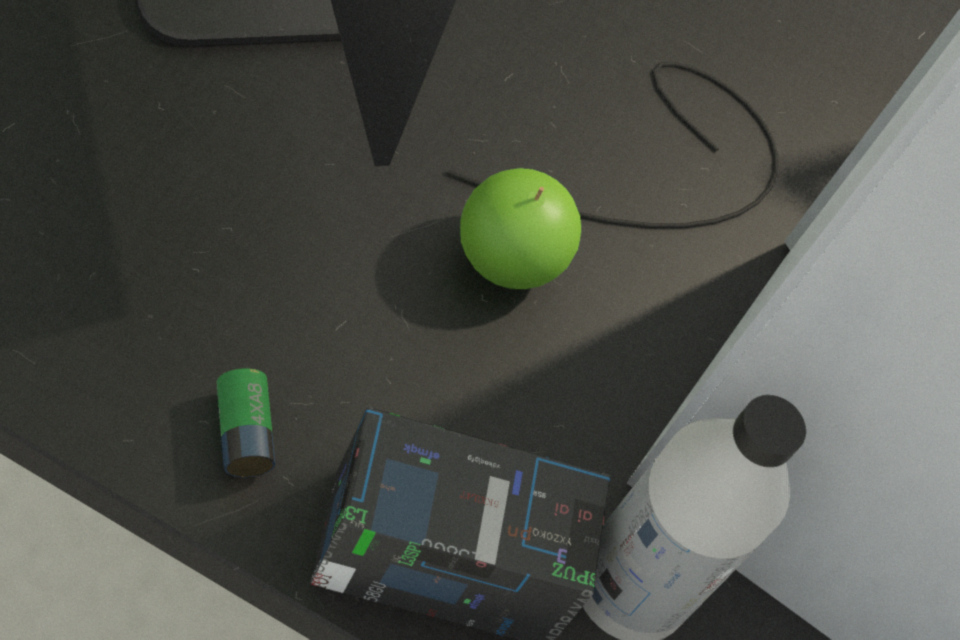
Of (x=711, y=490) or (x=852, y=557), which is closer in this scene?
(x=711, y=490)

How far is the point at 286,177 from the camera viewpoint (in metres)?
1.084

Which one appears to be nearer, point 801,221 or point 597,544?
point 597,544

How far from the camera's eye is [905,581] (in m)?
0.958

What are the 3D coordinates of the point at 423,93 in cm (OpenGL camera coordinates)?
(-3.4, 13.4, -113.9)

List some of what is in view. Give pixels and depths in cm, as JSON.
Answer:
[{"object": "battery", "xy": [245, 423], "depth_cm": 97.2}, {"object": "box", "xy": [462, 528], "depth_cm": 91.8}]

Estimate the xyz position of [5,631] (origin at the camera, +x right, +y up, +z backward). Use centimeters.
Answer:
(-45.8, -30.1, -185.3)

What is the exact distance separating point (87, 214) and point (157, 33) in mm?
129

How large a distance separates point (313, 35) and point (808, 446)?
1.307 ft

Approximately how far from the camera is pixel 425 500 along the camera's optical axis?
920 millimetres

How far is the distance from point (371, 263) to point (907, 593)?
0.340 metres

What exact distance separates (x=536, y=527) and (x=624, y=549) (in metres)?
0.047

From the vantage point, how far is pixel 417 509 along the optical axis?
91.7 centimetres

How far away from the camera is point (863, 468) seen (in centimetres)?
91.6

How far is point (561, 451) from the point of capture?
104.3 centimetres

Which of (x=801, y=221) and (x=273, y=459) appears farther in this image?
(x=801, y=221)

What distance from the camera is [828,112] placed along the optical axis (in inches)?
47.96

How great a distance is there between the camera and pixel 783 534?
989 mm
